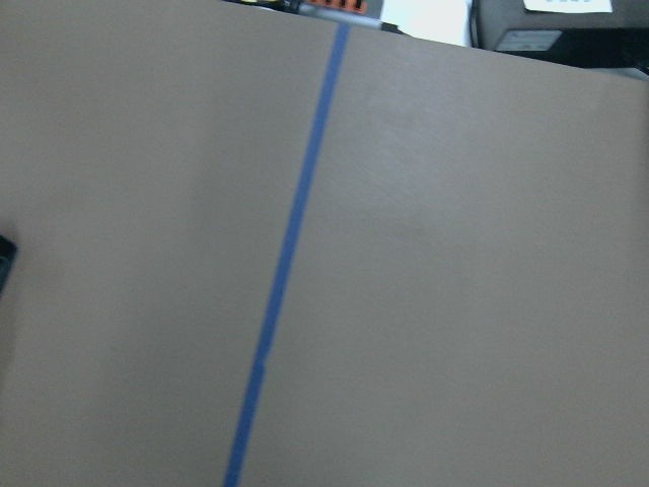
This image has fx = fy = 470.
distance camera to the surface at [543, 276] - 13.0 in.
the surface at [274, 300] ↔ the surface at [184, 156] distance - 4.9 in.
the surface at [297, 128] distance to camera - 13.8 in.
